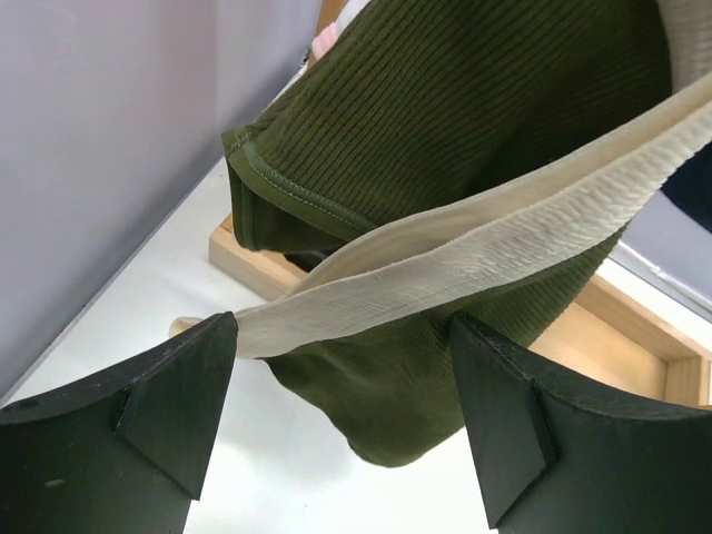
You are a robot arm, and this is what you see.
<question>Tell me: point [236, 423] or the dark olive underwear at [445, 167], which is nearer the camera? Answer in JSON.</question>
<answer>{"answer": "dark olive underwear at [445, 167]"}</answer>
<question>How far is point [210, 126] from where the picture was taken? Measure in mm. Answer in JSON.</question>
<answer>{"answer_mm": 455}</answer>
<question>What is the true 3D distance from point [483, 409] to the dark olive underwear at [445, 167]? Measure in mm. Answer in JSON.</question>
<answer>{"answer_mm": 66}</answer>
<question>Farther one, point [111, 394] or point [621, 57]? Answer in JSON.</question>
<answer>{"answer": "point [621, 57]"}</answer>
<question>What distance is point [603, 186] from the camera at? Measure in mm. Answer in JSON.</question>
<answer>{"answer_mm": 88}</answer>
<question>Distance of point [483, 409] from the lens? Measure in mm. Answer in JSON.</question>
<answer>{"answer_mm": 111}</answer>
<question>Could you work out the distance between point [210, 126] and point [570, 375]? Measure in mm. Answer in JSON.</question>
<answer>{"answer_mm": 452}</answer>
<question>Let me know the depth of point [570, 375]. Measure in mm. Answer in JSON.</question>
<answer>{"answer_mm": 89}</answer>
